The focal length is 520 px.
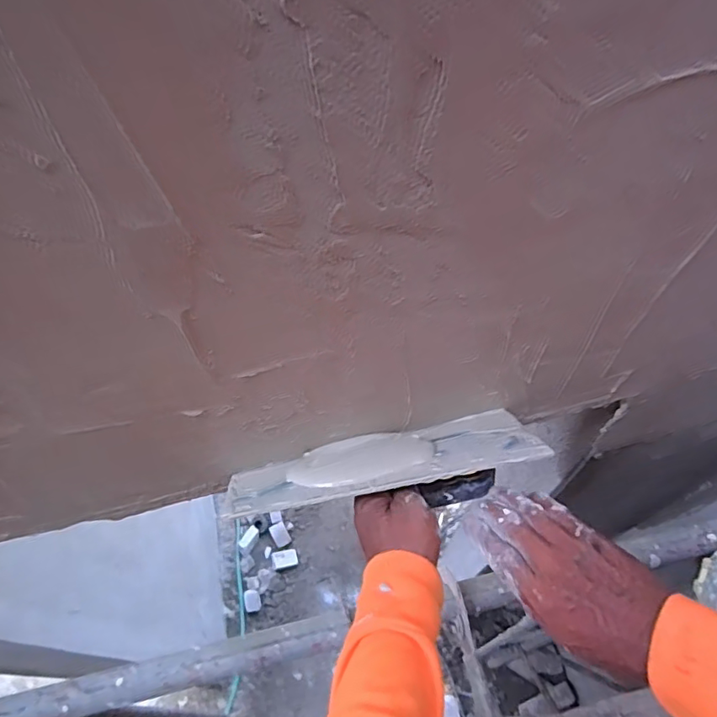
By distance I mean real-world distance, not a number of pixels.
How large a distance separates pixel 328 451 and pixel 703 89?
0.380 meters

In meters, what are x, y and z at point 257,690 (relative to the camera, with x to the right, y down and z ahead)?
(-0.411, 1.357, 2.126)

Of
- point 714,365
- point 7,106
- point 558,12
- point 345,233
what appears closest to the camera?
point 7,106

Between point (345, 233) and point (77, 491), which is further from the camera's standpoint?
point (77, 491)

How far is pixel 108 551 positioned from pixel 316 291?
1254mm

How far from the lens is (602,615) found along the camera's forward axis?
376 millimetres

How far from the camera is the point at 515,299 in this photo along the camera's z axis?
0.388 metres

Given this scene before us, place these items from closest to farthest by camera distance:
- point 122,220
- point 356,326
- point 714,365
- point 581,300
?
point 122,220 < point 356,326 < point 581,300 < point 714,365

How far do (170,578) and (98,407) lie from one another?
148.8cm

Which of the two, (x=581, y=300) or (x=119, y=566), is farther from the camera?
(x=119, y=566)

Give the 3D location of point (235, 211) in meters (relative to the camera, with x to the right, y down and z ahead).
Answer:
(-0.063, -0.075, 0.265)

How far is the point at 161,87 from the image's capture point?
208 millimetres

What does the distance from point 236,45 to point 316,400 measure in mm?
278

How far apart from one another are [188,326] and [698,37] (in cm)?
30.8

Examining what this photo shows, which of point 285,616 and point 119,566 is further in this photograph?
point 285,616

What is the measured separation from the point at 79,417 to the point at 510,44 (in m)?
0.350

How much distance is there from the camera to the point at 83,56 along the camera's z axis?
0.193 meters

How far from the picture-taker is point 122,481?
1.535 feet

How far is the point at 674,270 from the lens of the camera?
0.401 meters

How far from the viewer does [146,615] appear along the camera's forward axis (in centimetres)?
140.8

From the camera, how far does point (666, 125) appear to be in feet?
0.948

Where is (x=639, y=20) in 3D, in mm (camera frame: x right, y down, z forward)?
(126, -152, 234)

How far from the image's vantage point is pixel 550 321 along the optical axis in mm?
423
